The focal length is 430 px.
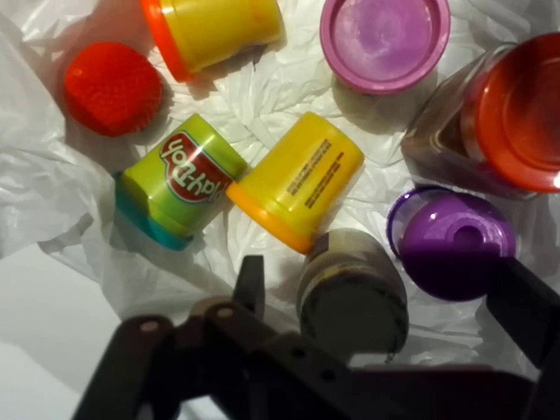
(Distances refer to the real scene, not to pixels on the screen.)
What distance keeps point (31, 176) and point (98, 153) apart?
0.047m

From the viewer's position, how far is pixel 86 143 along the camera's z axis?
210 mm

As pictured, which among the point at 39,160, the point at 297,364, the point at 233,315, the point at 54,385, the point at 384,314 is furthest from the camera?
the point at 54,385

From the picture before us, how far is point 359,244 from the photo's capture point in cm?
19.5

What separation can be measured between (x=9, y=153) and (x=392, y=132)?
0.566ft

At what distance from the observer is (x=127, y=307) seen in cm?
17.9

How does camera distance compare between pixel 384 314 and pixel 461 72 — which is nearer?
pixel 384 314

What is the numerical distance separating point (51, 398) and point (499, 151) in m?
0.305

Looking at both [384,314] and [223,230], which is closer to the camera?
[384,314]

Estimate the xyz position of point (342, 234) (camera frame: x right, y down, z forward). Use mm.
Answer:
(31, 12, 212)

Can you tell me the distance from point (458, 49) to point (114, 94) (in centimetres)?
16.8

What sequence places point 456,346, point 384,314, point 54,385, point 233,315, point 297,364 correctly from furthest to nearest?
point 54,385 → point 456,346 → point 384,314 → point 233,315 → point 297,364

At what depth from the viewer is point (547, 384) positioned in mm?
79

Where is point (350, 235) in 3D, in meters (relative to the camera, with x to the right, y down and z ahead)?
(0.035, 0.013, 0.210)

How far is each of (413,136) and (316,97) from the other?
56mm

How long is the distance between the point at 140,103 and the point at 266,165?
0.224ft

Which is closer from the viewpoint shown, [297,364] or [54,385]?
[297,364]

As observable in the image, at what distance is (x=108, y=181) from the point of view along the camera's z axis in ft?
0.548

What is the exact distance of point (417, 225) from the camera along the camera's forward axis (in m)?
0.176

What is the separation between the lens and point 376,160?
22.3 cm

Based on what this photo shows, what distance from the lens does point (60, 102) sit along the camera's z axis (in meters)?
0.198

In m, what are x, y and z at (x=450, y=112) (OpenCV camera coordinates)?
(0.057, -0.033, 0.141)

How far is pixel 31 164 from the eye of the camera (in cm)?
17.2
